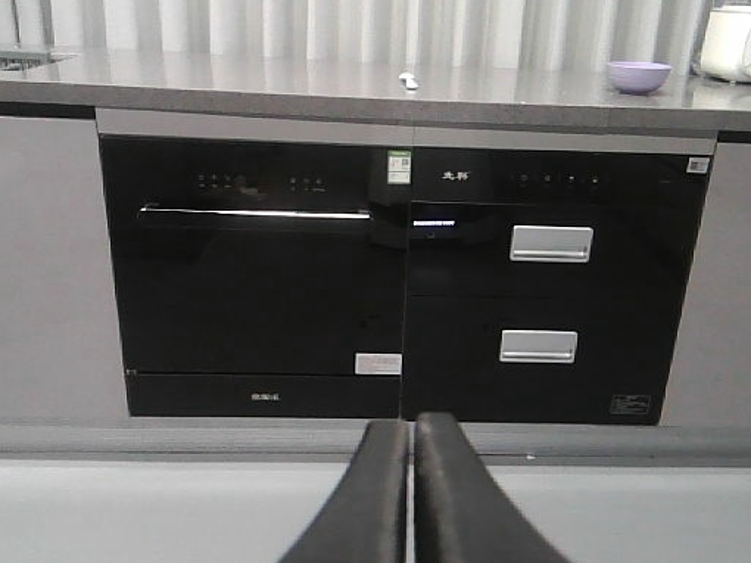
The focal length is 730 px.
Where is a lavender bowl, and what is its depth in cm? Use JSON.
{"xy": [633, 77], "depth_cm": 147.4}
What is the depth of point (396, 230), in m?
1.436
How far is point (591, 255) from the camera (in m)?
1.476
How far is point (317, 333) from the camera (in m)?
1.514
